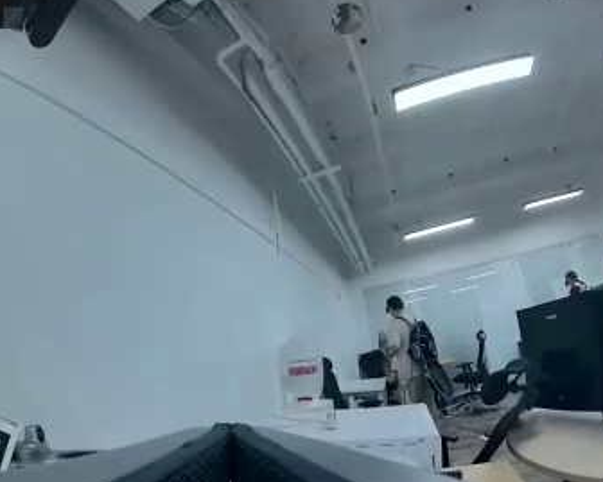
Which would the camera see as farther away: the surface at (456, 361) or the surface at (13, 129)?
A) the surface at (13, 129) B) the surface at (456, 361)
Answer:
B
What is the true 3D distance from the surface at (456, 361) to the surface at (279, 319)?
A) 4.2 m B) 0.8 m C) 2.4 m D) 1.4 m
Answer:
A
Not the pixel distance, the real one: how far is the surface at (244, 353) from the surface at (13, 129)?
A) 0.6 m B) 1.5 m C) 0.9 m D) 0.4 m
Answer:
B
